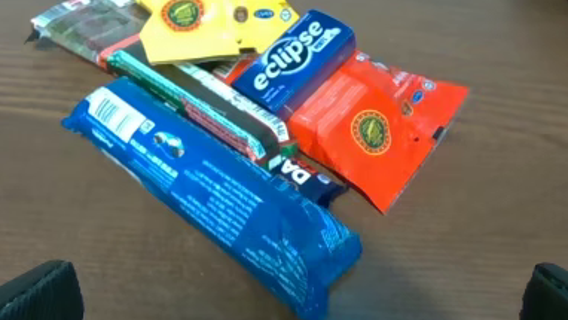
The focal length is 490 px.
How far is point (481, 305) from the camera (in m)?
0.25
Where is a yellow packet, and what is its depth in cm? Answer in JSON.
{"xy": [223, 14], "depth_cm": 31.2}
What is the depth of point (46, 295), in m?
0.08
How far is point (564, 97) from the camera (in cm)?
38.3
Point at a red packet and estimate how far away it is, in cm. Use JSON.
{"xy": [369, 125], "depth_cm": 29.5}
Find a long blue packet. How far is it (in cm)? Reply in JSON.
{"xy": [269, 226], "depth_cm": 22.8}
